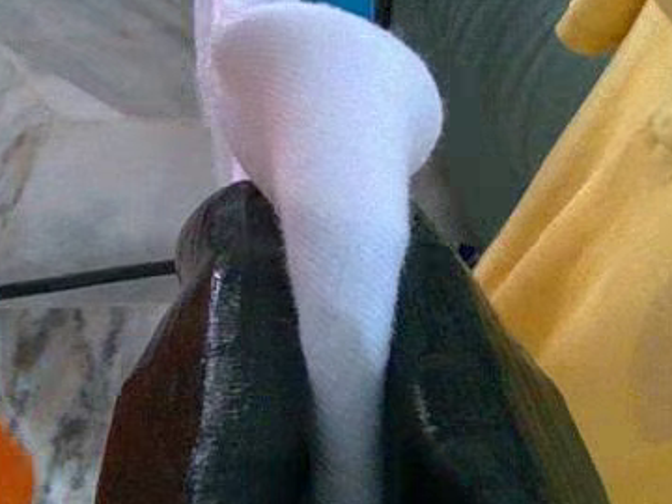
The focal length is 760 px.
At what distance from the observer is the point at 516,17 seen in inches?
28.35

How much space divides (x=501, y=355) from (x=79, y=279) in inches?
32.60

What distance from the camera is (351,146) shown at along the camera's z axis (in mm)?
68

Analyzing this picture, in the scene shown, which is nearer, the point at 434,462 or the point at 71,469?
the point at 434,462

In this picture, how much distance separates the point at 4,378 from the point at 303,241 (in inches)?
32.35

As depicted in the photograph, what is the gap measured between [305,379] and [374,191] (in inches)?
0.69

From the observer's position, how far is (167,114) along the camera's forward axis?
101.8 cm

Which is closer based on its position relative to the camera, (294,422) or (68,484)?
(294,422)

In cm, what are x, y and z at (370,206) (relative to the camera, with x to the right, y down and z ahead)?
(0.3, -0.4, 6.7)

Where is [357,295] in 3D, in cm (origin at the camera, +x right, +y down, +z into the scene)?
(0.2, 0.4, 6.5)

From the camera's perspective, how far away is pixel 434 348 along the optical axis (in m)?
0.063

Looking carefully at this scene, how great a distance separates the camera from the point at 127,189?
94.1 centimetres

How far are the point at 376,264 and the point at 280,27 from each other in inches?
0.98

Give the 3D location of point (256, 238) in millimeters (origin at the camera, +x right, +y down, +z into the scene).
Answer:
(-7, -1, 68)

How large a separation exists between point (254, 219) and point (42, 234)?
0.889 m

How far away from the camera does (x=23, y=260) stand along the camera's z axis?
34.07 inches

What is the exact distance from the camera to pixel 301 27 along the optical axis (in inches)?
2.80

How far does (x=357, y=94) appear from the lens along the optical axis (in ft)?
0.229

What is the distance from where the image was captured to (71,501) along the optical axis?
74.4 centimetres

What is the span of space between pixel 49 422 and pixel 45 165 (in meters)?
0.341
